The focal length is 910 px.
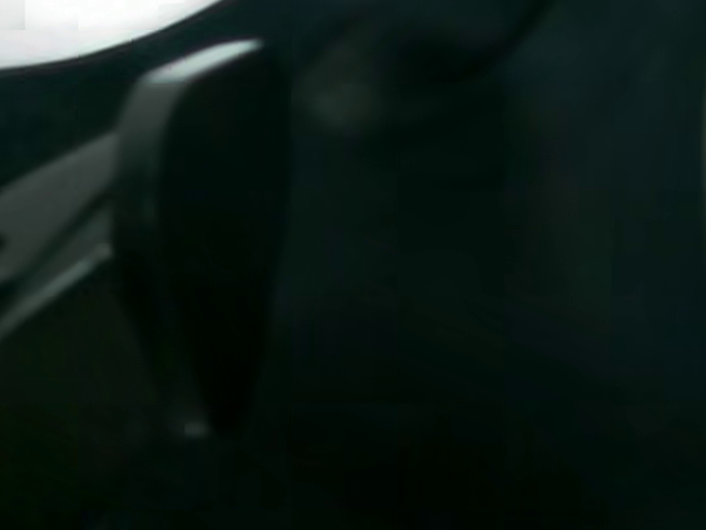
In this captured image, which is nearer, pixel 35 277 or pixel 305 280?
pixel 35 277

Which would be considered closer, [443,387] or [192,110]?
[192,110]

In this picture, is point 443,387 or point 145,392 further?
point 443,387

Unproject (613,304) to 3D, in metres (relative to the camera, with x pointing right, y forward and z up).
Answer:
(0.057, 0.192, -0.009)

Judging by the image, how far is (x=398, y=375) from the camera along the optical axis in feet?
0.667

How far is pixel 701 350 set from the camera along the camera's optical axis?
0.189 metres

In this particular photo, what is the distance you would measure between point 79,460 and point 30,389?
0.010 metres

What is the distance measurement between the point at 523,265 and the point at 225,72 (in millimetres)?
113

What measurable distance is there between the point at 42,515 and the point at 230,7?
143 mm

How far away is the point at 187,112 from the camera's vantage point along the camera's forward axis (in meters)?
0.091

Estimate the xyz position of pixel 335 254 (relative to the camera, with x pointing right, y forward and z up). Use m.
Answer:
(-0.003, 0.203, 0.003)

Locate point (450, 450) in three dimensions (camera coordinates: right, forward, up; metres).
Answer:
(0.022, 0.203, -0.040)

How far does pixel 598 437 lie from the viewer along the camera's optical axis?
0.645 feet

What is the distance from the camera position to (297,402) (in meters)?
0.205

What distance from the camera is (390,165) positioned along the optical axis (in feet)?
0.656

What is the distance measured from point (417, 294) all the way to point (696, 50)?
0.268 ft

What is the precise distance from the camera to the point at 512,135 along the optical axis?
0.194 meters

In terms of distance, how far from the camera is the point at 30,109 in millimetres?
211

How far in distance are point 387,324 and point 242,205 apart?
0.103 meters

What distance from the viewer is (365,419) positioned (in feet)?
0.671
